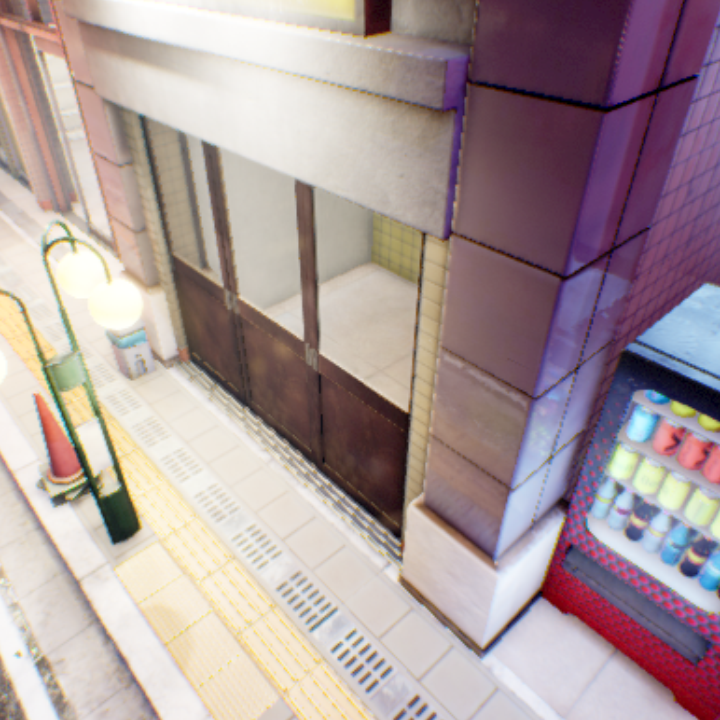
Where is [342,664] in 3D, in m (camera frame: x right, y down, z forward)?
(-0.12, 1.90, 3.70)

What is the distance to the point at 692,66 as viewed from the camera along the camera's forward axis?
217 centimetres

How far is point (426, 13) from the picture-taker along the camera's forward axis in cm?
239

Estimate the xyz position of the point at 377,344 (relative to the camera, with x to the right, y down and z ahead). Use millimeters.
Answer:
(174, -167, 6430)

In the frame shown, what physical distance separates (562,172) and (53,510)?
4.41 m

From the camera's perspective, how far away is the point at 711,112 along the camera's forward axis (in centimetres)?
280

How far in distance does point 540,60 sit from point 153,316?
180 inches

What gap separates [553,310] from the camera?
2335 mm

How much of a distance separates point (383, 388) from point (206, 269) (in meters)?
2.14

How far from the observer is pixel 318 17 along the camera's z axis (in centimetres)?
258

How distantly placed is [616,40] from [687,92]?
64cm

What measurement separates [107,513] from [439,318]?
2.81m

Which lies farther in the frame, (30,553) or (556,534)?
(30,553)

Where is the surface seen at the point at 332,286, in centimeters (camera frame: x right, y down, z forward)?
(-35, -91, 740)

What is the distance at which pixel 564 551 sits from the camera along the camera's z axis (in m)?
3.71

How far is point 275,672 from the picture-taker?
3.64 m

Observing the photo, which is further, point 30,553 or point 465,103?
point 30,553

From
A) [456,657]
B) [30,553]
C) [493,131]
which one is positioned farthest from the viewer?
[30,553]

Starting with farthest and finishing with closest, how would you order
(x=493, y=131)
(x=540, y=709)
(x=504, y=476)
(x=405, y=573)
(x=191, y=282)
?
(x=191, y=282) > (x=405, y=573) > (x=540, y=709) > (x=504, y=476) > (x=493, y=131)

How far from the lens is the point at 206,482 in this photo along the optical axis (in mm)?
4856

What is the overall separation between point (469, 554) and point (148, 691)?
6.92ft

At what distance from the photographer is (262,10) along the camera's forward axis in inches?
111

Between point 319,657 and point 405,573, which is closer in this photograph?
point 319,657
